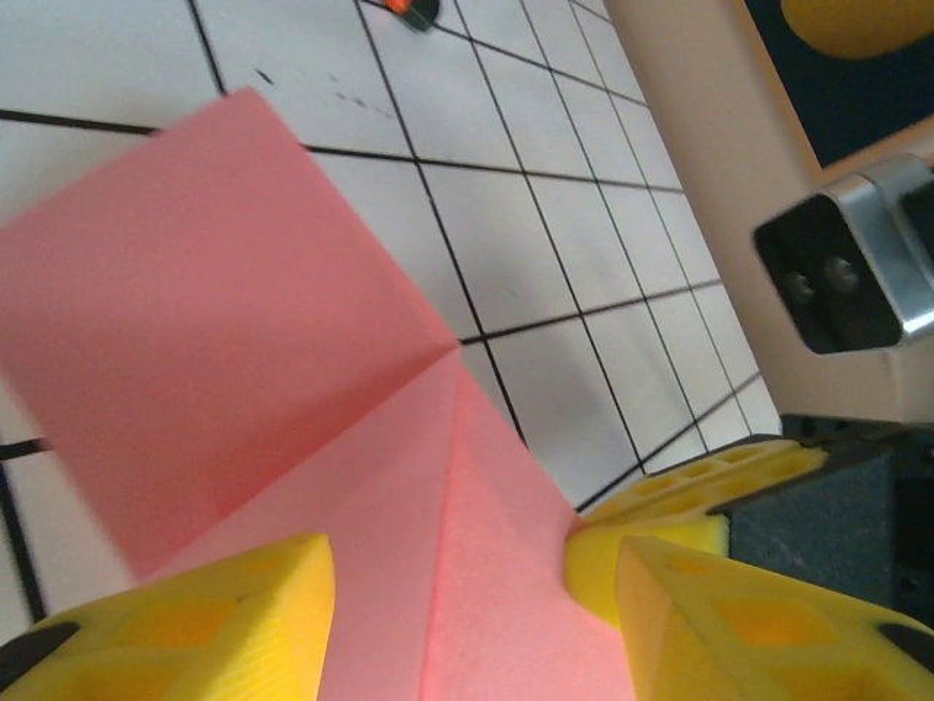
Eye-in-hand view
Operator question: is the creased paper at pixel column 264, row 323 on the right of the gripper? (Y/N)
N
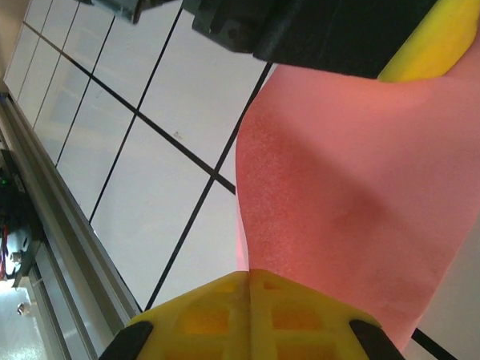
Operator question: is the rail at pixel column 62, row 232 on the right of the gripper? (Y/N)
N
